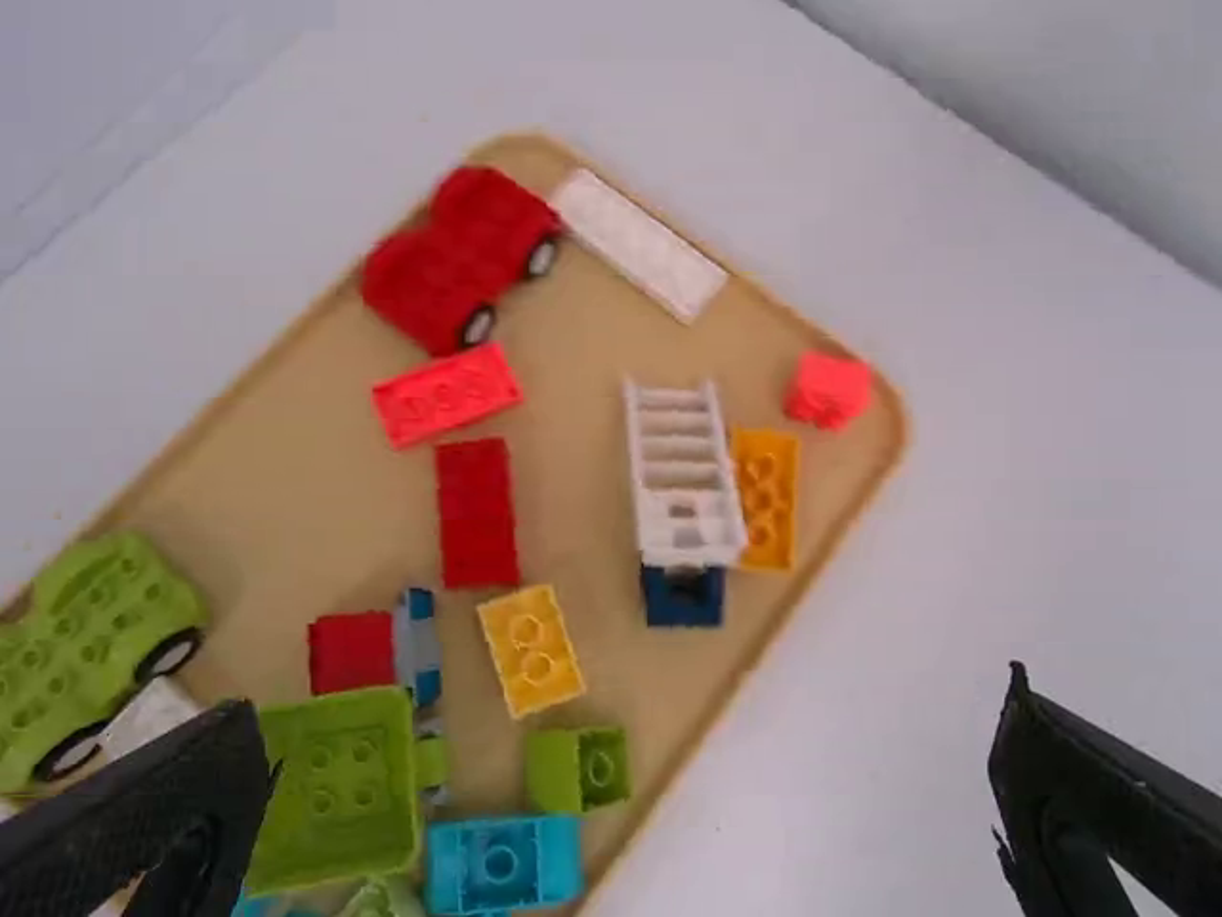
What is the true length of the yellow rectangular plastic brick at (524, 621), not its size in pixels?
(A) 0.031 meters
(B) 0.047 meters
B
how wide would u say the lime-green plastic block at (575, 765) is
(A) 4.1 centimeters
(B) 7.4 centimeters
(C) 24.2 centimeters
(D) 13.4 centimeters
A
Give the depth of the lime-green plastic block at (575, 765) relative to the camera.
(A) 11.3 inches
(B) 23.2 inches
A
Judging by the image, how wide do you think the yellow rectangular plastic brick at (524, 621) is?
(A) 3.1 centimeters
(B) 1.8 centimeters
A
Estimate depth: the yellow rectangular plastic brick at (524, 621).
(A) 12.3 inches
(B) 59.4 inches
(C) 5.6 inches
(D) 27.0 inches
A
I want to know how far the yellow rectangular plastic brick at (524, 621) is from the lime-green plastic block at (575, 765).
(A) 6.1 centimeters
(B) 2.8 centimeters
A
